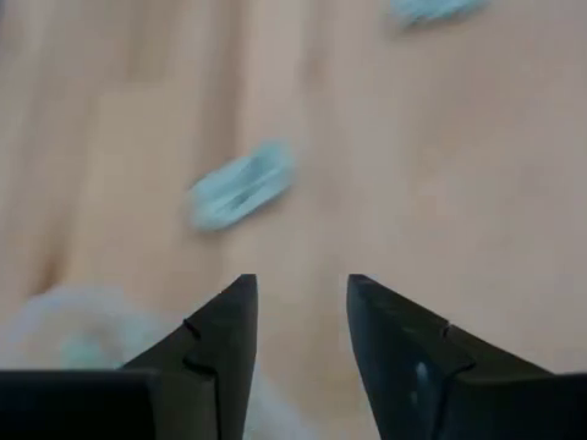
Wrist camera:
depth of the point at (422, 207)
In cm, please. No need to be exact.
Roughly 21 cm.
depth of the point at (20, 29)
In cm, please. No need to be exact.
Roughly 25 cm.
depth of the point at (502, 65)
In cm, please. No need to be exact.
Roughly 23 cm.
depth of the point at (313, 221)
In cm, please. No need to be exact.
Roughly 21 cm.
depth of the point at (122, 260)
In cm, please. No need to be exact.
Roughly 21 cm.
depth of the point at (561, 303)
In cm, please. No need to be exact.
Roughly 19 cm.
